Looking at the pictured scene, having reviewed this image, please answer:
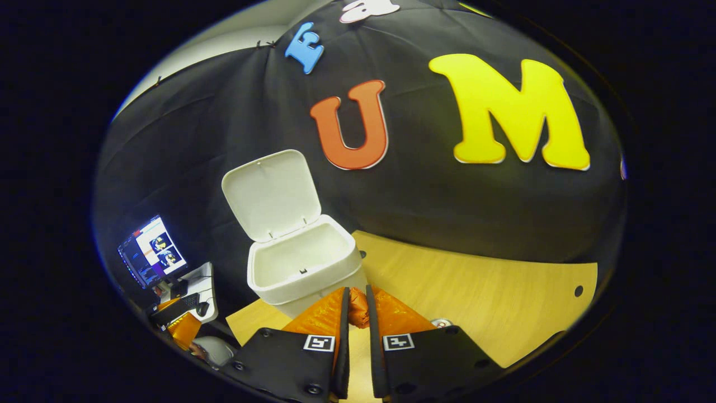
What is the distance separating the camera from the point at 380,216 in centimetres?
61.5

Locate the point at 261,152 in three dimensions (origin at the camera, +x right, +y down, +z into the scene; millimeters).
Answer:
(-473, -295, 743)

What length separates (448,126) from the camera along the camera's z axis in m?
0.323

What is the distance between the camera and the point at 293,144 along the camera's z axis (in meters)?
0.736

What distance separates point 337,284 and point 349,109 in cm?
52.1

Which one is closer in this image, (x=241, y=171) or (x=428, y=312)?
(x=241, y=171)

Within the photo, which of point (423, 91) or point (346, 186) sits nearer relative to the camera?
point (423, 91)

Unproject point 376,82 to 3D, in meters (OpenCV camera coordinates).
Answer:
(0.045, -0.370, 0.366)

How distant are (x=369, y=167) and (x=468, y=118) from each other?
0.329m

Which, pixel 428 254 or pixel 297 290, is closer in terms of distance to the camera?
pixel 297 290

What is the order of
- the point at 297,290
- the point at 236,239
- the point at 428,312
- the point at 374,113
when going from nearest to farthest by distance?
the point at 297,290 < the point at 428,312 < the point at 374,113 < the point at 236,239

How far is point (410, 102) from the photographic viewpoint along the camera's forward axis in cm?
34.6

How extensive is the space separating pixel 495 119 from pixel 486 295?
0.492 meters

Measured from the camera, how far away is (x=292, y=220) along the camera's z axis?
41.0cm

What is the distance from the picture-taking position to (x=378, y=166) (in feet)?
1.672

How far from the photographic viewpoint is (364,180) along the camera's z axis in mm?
573

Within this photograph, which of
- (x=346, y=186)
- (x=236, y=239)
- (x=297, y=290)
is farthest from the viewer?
(x=236, y=239)

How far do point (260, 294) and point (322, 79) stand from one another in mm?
696

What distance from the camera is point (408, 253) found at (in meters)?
0.605

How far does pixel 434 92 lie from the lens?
0.976 ft

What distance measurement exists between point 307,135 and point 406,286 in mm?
717

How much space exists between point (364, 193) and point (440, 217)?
262 millimetres

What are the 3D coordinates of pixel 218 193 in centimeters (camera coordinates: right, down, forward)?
(-79.7, -7.8, 78.5)
